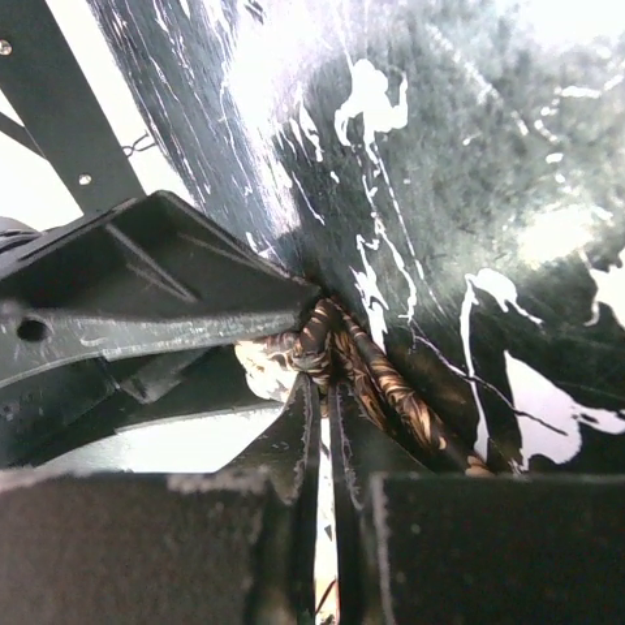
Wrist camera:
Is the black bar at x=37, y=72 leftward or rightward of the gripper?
My answer: left.
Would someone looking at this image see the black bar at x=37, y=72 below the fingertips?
No.
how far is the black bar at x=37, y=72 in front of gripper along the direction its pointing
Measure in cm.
Around 24.5 cm forward.
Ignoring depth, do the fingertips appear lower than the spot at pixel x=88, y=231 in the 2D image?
Yes.
